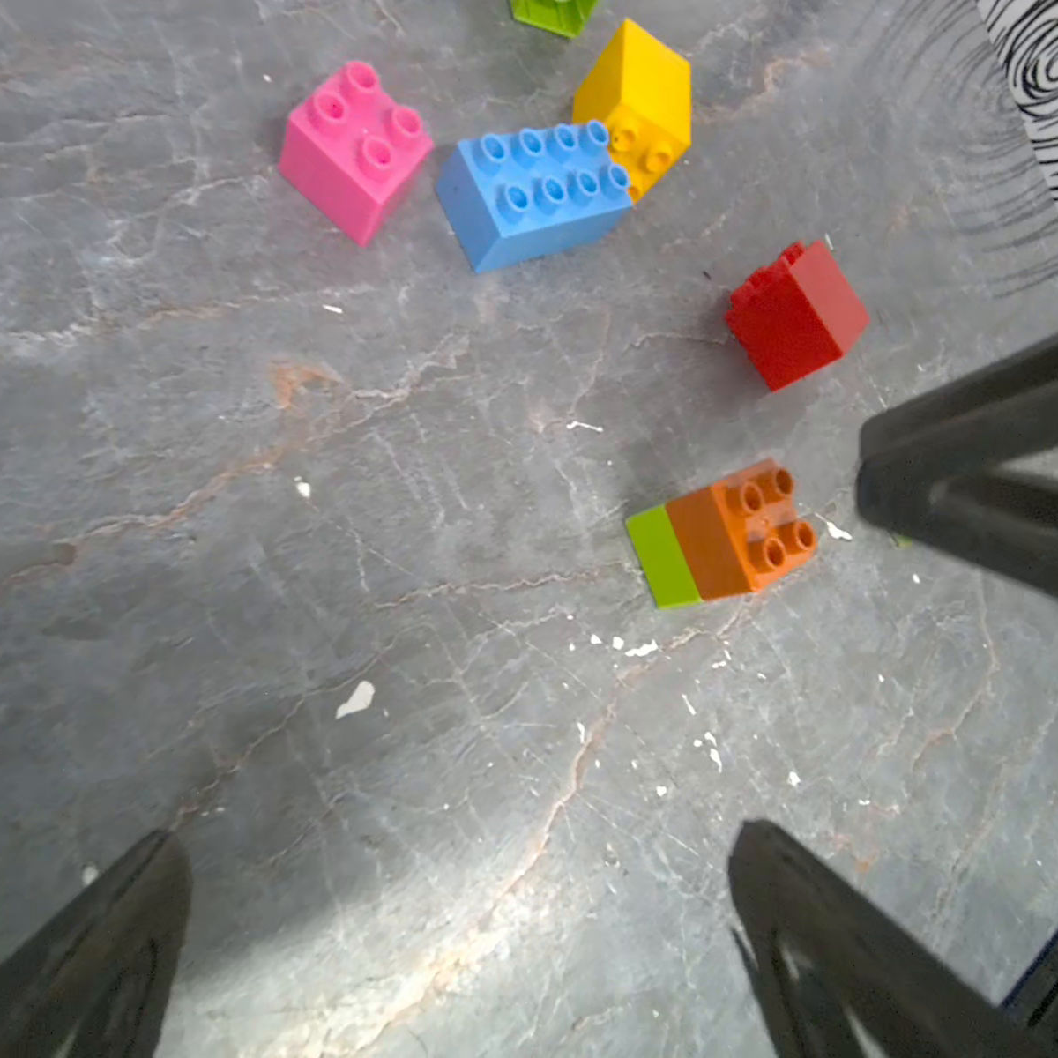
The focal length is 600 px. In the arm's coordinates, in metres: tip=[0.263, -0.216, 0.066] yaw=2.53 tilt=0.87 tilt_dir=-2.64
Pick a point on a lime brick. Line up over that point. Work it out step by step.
Lime brick: at (651, 526)
Going straight down, the gripper lands at: (342, 815)
Error right in the picture ≈ 0.096 m
Error up in the picture ≈ 0.077 m
Picture right, in the arm's axes = (cos(yaw), sin(yaw)) = (cos(2.53), sin(2.53)) = (-0.819, 0.574)
Picture up, in the arm's axes = (-sin(yaw), cos(yaw)) = (-0.574, -0.819)
Move = error right · picture right + error up · picture up = 0.096 · (-0.819, 0.574) + 0.077 · (-0.574, -0.819) = (-0.123, -0.008) m
Target = tip + move = (0.263, -0.216) + (-0.123, -0.008) = (0.140, -0.224) m
Distance to move = √((-0.123)² + (-0.008)²) = 0.123 m
Lined up already (within 0.02 m)? 0.123 ≥ 0.02, so no
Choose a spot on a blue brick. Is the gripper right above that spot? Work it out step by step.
Blue brick: at (533, 192)
Going straight down, the gripper lands at: (342, 815)
Error right in the picture ≈ 0.048 m
Error up in the picture ≈ 0.175 m
Picture right, in the arm's axes = (cos(yaw), sin(yaw)) = (cos(2.53), sin(2.53)) = (-0.819, 0.574)
Picture up, in the arm's axes = (-sin(yaw), cos(yaw)) = (-0.574, -0.819)
Move = error right · picture right + error up · picture up = 0.048 · (-0.819, 0.574) + 0.175 · (-0.574, -0.819) = (-0.140, -0.116) m
Target = tip + move = (0.263, -0.216) + (-0.140, -0.116) = (0.123, -0.332) m
Distance to move = √((-0.140)² + (-0.116)²) = 0.182 m
Lined up (within 0.02 m)? 0.182 ≥ 0.02, so no
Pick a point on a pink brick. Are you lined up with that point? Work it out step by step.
Pink brick: at (357, 145)
Going straight down, the gripper lands at: (342, 815)
Error right in the picture ≈ -0.012 m, after correcting for the viewing angle (in raw pixels, the point is right of the landing spot)
Error up in the picture ≈ 0.166 m
Picture right, in the arm's axes = (cos(yaw), sin(yaw)) = (cos(2.53), sin(2.53)) = (-0.819, 0.574)
Picture up, in the arm's axes = (-sin(yaw), cos(yaw)) = (-0.574, -0.819)
Move = error right · picture right + error up · picture up = -0.012 · (-0.819, 0.574) + 0.166 · (-0.574, -0.819) = (-0.085, -0.143) m
Target = tip + move = (0.263, -0.216) + (-0.085, -0.143) = (0.178, -0.359) m
Distance to move = √((-0.085)² + (-0.143)²) = 0.166 m
Lined up (within 0.02 m)? 0.166 ≥ 0.02, so no
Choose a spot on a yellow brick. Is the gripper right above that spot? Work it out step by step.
Yellow brick: at (633, 93)
Going straight down, the gripper lands at: (342, 815)
Error right in the picture ≈ 0.082 m
Error up in the picture ≈ 0.219 m
Picture right, in the arm's axes = (cos(yaw), sin(yaw)) = (cos(2.53), sin(2.53)) = (-0.819, 0.574)
Picture up, in the arm's axes = (-sin(yaw), cos(yaw)) = (-0.574, -0.819)
Move = error right · picture right + error up · picture up = 0.082 · (-0.819, 0.574) + 0.219 · (-0.574, -0.819) = (-0.193, -0.132) m
Target = tip + move = (0.263, -0.216) + (-0.193, -0.132) = (0.070, -0.348) m
Distance to move = √((-0.193)² + (-0.132)²) = 0.234 m
Lined up (within 0.02 m)? 0.234 ≥ 0.02, so no
